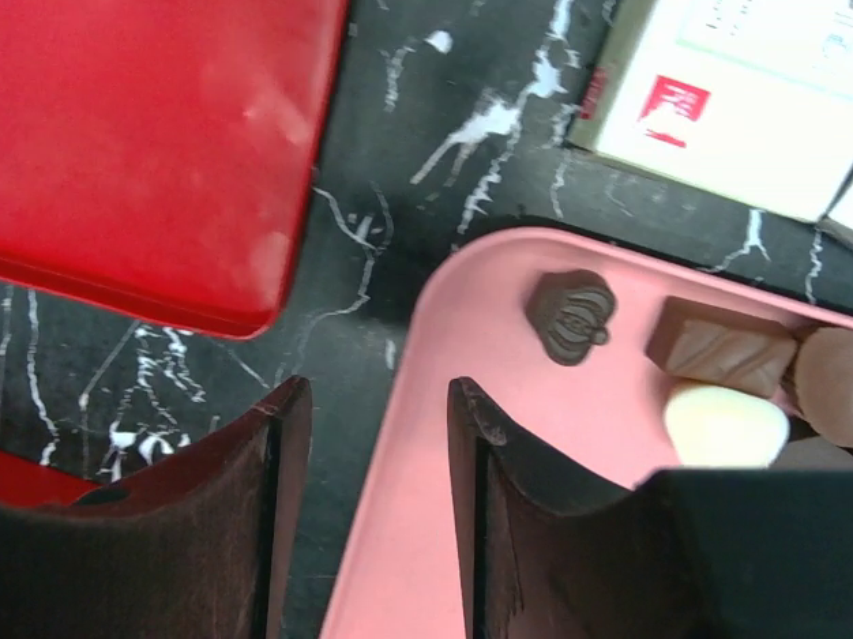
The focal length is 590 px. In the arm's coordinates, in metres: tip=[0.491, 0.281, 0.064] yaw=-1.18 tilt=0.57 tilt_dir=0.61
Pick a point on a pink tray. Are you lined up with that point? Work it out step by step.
Pink tray: at (472, 335)
Going straight down, the gripper lands at: (400, 329)
Gap right in the picture ~ 0.024 m
Gap up in the picture ~ 0.000 m
Picture right, in the arm's axes = (cos(yaw), sin(yaw)) = (cos(-1.18), sin(-1.18)) = (0.381, -0.925)
Picture up, in the arm's axes = (-sin(yaw), cos(yaw)) = (0.925, 0.381)
Move = gap right * picture right + gap up * picture up = 0.024 * (0.381, -0.925) + 0.000 * (0.925, 0.381) = (0.009, -0.022) m
Target = tip + move = (0.491, 0.281) + (0.009, -0.022) = (0.500, 0.259) m
Distance to move = sqrt(0.009**2 + (-0.022)**2) = 0.024 m
Lined up (within 0.02 m)? 0.024 >= 0.02, so no
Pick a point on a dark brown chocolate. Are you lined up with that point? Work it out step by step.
Dark brown chocolate: at (721, 346)
Going straight down, the gripper lands at: (400, 329)
Gap right in the picture ~ 0.094 m
Gap up in the picture ~ 0.003 m
Picture right, in the arm's axes = (cos(yaw), sin(yaw)) = (cos(-1.18), sin(-1.18)) = (0.381, -0.925)
Picture up, in the arm's axes = (-sin(yaw), cos(yaw)) = (0.925, 0.381)
Move = gap right * picture right + gap up * picture up = 0.094 * (0.381, -0.925) + 0.003 * (0.925, 0.381) = (0.039, -0.086) m
Target = tip + move = (0.491, 0.281) + (0.039, -0.086) = (0.530, 0.195) m
Distance to move = sqrt(0.039**2 + (-0.086)**2) = 0.094 m
Lined up (within 0.02 m)? 0.094 >= 0.02, so no
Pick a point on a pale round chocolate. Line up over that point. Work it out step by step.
Pale round chocolate: at (845, 383)
Going straight down, the gripper lands at: (400, 329)
Gap right in the picture ~ 0.128 m
Gap up in the picture ~ -0.005 m
Picture right, in the arm's axes = (cos(yaw), sin(yaw)) = (cos(-1.18), sin(-1.18)) = (0.381, -0.925)
Picture up, in the arm's axes = (-sin(yaw), cos(yaw)) = (0.925, 0.381)
Move = gap right * picture right + gap up * picture up = 0.128 * (0.381, -0.925) + (-0.005) * (0.925, 0.381) = (0.044, -0.120) m
Target = tip + move = (0.491, 0.281) + (0.044, -0.120) = (0.535, 0.161) m
Distance to move = sqrt(0.044**2 + (-0.120)**2) = 0.128 m
Lined up before the move (within 0.02 m)? 0.128 >= 0.02, so no
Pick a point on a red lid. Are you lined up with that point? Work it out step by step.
Red lid: at (75, 124)
Going straight down, the gripper lands at: (400, 329)
Gap right in the picture ~ -0.098 m
Gap up in the picture ~ 0.064 m
Picture right, in the arm's axes = (cos(yaw), sin(yaw)) = (cos(-1.18), sin(-1.18)) = (0.381, -0.925)
Picture up, in the arm's axes = (-sin(yaw), cos(yaw)) = (0.925, 0.381)
Move = gap right * picture right + gap up * picture up = -0.098 * (0.381, -0.925) + 0.064 * (0.925, 0.381) = (0.022, 0.115) m
Target = tip + move = (0.491, 0.281) + (0.022, 0.115) = (0.513, 0.396) m
Distance to move = sqrt(0.022**2 + 0.115**2) = 0.117 m
Lined up (within 0.02 m)? 0.117 >= 0.02, so no
